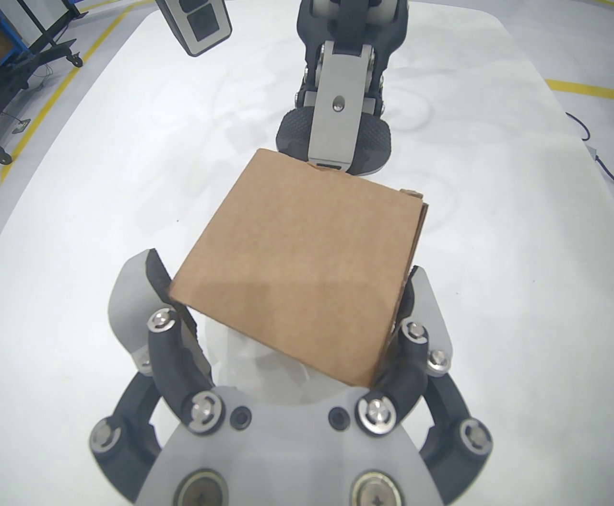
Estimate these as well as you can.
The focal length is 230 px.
Order the surface at (495,319) and the surface at (365,350) by distance to the camera: which is closest? the surface at (365,350)
Range to the surface at (315,378)? around 14.4 cm
Quick one: depth of the surface at (78,308)? around 16.9 cm
What's the distance to the surface at (474,371) from the camera position? around 14.1 cm
For this photo, is the surface at (333,40) or the surface at (182,348) closer to the camera? the surface at (182,348)
